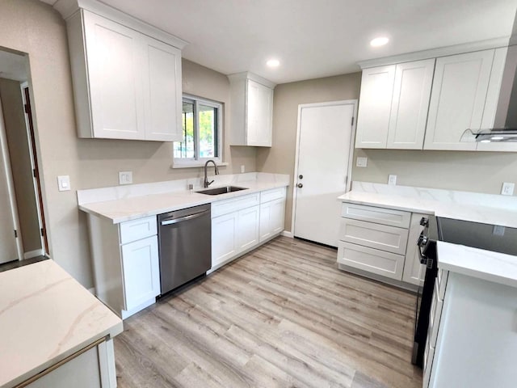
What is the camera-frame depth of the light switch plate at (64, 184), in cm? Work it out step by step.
Edge pixels: (64, 175), (64, 191)
Actual span parallel to the image plane ≈ 13.3 cm
Span in pixels = 191 - 175 = 16 px
Focal length ≈ 250 px
Depth = focal length * actual span / span in pixels = 250 * 13.3 / 16 = 207.8 cm
